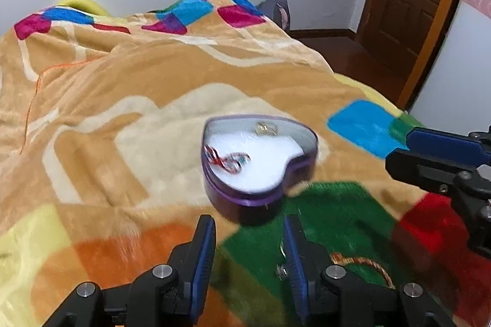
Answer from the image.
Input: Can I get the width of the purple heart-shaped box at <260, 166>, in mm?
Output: 89 millimetres.
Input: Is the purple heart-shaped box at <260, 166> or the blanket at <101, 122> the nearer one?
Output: The purple heart-shaped box.
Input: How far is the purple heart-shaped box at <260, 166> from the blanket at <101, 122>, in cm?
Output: 18.1 centimetres.
